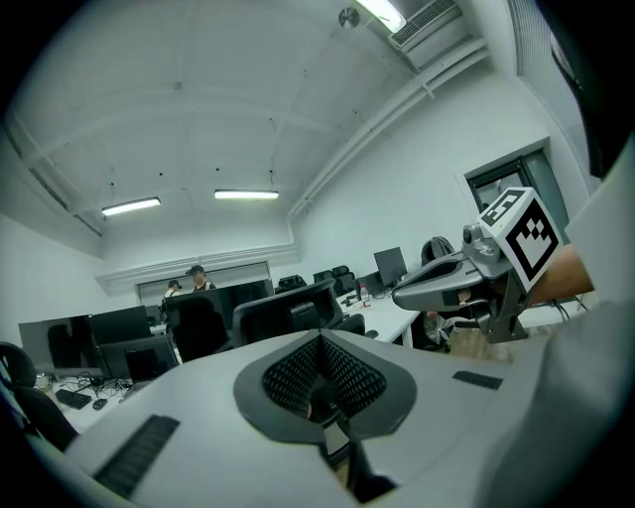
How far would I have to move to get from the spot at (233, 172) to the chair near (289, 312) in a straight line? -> About 3.24 m
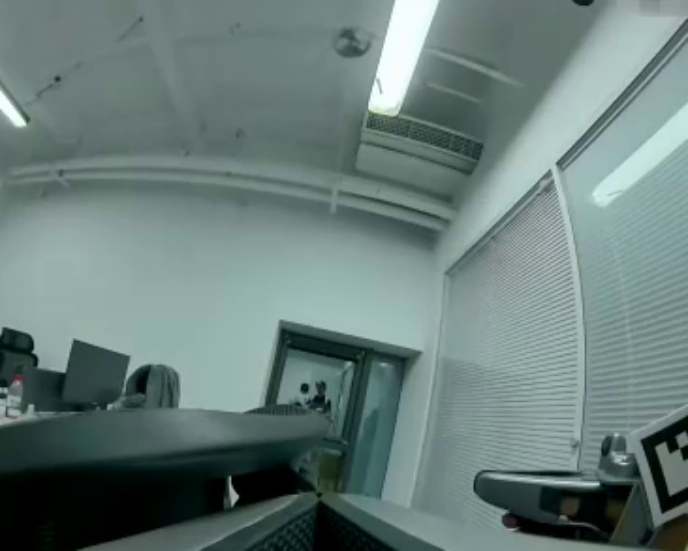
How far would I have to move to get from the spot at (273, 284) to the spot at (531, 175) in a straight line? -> About 1.92 m
